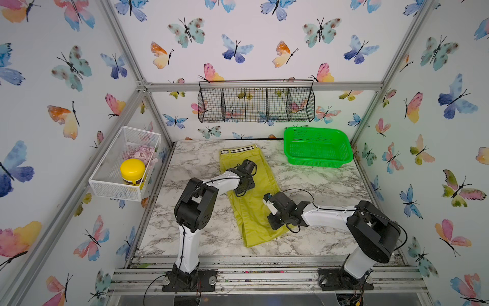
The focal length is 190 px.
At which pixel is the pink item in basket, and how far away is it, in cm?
(148, 154), 70.0 cm
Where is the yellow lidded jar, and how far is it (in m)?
(132, 170), 0.644 m
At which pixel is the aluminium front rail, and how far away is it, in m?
(141, 274), 0.781 m
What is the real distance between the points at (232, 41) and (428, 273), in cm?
121.5
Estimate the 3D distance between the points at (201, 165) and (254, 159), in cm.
31.1
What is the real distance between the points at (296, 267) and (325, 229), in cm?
21.9
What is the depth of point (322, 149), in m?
1.200
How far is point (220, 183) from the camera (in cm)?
62.0
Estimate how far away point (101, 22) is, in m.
0.714
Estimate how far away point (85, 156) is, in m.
0.655
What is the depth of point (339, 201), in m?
0.982
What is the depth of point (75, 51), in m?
0.623
